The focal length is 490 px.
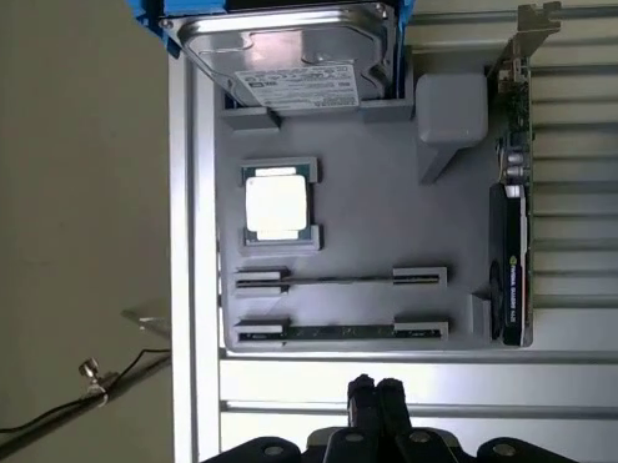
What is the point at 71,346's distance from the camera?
131.9 cm

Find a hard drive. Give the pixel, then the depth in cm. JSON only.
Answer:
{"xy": [290, 51], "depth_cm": 23.5}

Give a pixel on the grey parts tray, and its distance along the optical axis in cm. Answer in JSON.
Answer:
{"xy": [357, 196], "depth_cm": 34.2}

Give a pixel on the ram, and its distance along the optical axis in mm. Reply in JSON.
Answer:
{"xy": [338, 330], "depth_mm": 333}

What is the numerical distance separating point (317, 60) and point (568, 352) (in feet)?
0.839

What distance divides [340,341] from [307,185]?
107 mm

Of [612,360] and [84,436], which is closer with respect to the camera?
[612,360]

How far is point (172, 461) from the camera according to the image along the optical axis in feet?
4.113

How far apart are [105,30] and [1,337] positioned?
34.23 inches

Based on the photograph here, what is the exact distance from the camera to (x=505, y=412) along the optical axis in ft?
1.082

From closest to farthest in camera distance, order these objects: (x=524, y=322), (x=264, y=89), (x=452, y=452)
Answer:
(x=452, y=452) → (x=524, y=322) → (x=264, y=89)

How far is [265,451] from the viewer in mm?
103

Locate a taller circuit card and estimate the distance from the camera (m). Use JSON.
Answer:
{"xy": [512, 258], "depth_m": 0.257}

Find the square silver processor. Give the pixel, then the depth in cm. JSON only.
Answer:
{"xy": [279, 201], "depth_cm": 33.7}

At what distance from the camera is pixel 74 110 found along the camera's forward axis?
1.350 meters

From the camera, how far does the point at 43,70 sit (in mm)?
1374

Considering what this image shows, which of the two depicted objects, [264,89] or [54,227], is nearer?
[264,89]

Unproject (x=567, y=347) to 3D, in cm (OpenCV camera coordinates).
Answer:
(17.9, 8.0, 32.5)

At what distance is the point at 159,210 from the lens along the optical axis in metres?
1.286

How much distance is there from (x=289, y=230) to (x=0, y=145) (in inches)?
53.30

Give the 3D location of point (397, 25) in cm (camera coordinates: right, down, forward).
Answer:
(3.9, -9.0, 21.9)

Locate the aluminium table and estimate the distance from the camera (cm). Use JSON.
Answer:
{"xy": [438, 383], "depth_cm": 33.7}

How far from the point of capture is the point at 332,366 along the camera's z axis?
1.146 feet
